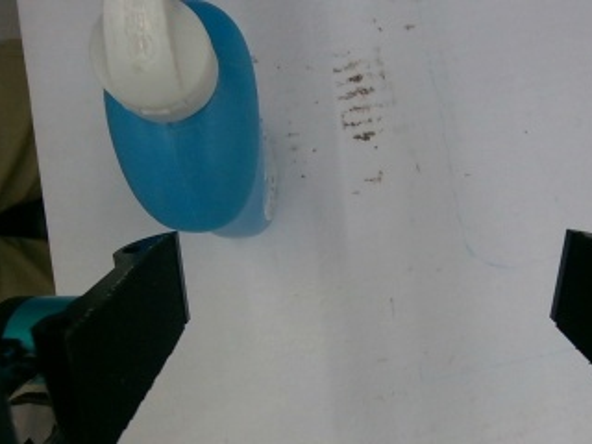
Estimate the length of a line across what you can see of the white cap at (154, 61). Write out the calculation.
Actual span ≈ 2.9 cm
Edge pixels: (91, 61), (215, 61)
Span in the image = 215 - 91 = 124 px
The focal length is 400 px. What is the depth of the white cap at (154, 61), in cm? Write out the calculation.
Distance from the camera = focal length · actual span / span in the image = 400 · 2.9 / 124 = 9.4 cm
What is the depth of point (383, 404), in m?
0.295
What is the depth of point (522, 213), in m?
0.312
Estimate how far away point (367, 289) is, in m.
0.300
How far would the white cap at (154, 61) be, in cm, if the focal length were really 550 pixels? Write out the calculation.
Distance from the camera = focal length · actual span / span in the image = 550 · 2.9 / 124 = 12.9 cm
